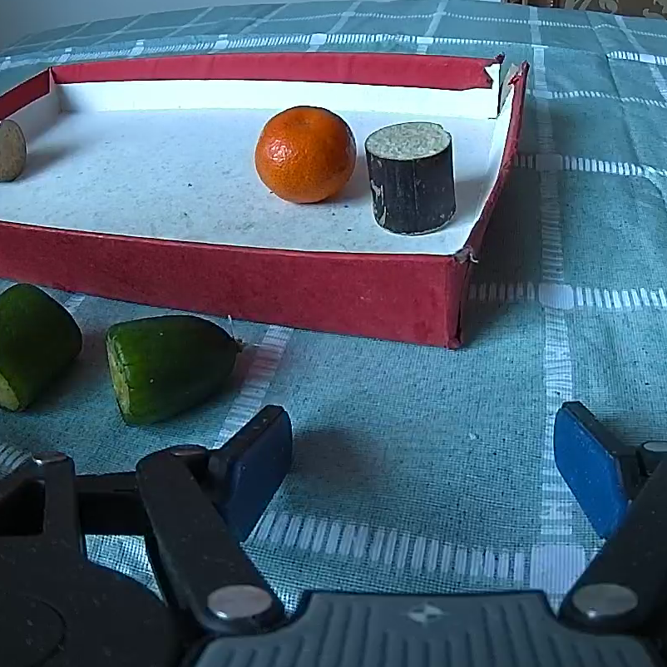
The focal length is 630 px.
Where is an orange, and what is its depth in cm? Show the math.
Position in the image: (307, 149)
Endpoints: (305, 106), (305, 203)
Size in the image = 203 − 106 = 97 px
Real size ≈ 4.2 cm
Distance = focal length × real size ÷ size in the image = 630 × 4.2 ÷ 97 = 27.3 cm
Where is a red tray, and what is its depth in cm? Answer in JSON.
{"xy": [140, 198], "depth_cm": 27.5}
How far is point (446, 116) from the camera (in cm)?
34.0
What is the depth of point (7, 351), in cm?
15.9
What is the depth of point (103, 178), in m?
0.292
